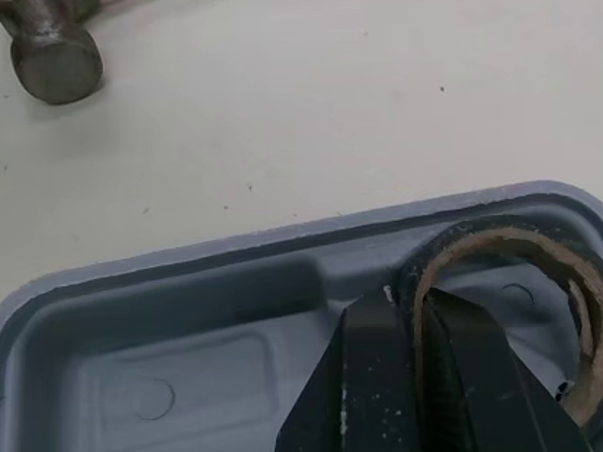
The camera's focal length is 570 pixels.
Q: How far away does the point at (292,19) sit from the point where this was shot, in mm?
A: 170 mm, roughly.
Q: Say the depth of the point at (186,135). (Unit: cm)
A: It's about 15.2 cm away.
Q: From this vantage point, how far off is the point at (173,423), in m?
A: Estimated at 0.108 m.
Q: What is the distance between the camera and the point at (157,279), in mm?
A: About 107 mm from the camera.
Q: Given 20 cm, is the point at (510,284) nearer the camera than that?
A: yes
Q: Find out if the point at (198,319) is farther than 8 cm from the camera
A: yes
